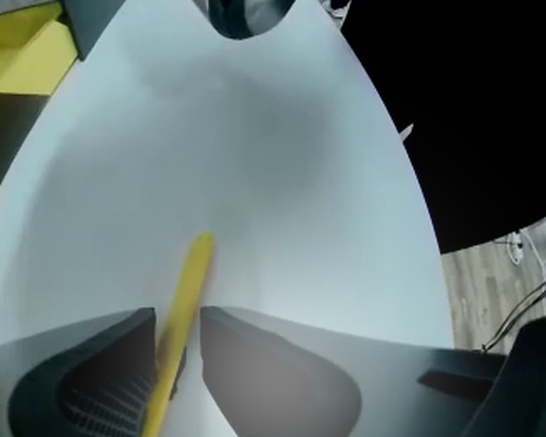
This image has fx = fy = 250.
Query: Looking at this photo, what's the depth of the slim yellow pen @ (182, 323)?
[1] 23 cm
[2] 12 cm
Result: 2
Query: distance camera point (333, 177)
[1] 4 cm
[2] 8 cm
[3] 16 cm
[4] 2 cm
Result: 3
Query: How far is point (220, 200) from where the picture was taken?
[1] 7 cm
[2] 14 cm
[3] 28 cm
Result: 2
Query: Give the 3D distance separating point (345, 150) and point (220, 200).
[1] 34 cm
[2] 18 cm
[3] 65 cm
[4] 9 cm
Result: 4
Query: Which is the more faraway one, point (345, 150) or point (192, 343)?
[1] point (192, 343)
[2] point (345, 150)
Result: 2
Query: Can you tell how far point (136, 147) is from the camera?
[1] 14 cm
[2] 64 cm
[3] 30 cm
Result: 1
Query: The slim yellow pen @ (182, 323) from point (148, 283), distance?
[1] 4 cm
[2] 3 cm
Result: 2
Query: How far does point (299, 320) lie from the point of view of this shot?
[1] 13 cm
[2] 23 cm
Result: 1
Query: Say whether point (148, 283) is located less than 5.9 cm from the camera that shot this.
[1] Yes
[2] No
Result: 2
